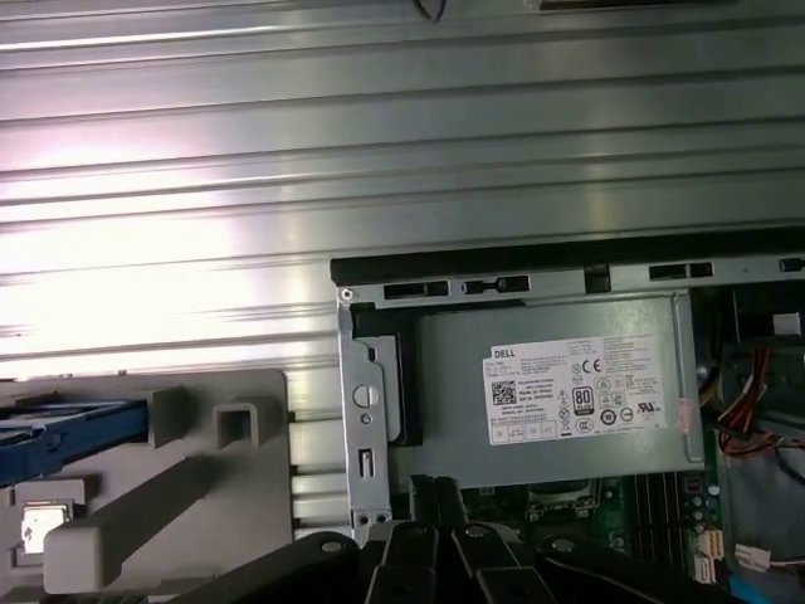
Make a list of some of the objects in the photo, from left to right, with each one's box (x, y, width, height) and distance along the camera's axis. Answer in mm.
blue plastic part: [0, 401, 148, 87], 231 mm
small metal chip: [21, 503, 51, 52], 350 mm
green circuit board: [463, 478, 168, 74], 349 mm

